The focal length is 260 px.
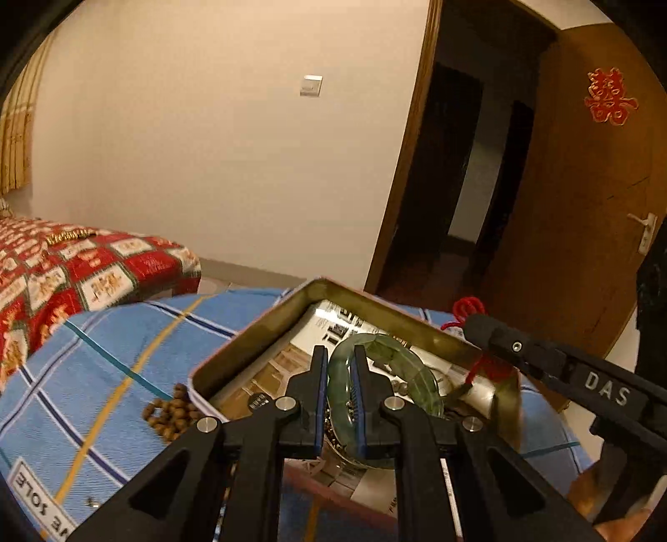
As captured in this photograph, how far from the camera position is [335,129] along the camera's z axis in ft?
3.086

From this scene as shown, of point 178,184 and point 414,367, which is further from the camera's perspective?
point 178,184

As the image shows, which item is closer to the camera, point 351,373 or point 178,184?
point 351,373

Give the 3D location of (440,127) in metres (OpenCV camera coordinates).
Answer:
(1.073, -1.635, 2.100)

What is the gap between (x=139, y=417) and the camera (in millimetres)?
119

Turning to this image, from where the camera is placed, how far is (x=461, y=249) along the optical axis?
279.4cm

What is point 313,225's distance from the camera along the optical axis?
117.4cm

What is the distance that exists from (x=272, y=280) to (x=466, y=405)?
1.227m

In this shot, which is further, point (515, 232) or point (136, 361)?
point (515, 232)

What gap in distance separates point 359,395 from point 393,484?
101mm

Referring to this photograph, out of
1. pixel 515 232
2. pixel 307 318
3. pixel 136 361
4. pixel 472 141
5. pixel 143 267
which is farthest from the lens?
pixel 472 141

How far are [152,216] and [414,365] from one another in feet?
5.068

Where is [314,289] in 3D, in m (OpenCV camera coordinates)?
(-0.019, 0.001, 0.219)

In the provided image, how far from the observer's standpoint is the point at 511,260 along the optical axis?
1.200 metres

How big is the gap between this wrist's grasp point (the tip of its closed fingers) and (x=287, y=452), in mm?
71

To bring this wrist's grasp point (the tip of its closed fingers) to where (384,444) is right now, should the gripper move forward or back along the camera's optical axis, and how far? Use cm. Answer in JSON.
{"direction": "back", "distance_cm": 7.0}

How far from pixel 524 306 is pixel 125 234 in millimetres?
1537

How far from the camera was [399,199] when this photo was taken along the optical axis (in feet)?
3.562

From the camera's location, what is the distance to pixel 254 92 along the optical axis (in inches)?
33.33

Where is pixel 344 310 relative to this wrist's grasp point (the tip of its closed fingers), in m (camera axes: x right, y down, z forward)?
(0.008, -0.014, 0.099)

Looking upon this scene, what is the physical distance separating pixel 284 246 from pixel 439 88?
2334mm

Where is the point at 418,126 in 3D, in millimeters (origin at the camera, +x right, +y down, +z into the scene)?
(354, -689, 903)

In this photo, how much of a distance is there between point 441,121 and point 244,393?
2.835 m

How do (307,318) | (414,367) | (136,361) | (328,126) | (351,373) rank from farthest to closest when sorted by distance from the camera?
(328,126)
(307,318)
(136,361)
(414,367)
(351,373)

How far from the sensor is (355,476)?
127 millimetres

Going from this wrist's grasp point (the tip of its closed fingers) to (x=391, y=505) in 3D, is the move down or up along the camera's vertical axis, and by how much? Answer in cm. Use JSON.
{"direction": "down", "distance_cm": 9.7}

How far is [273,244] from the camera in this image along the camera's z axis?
4.029 feet
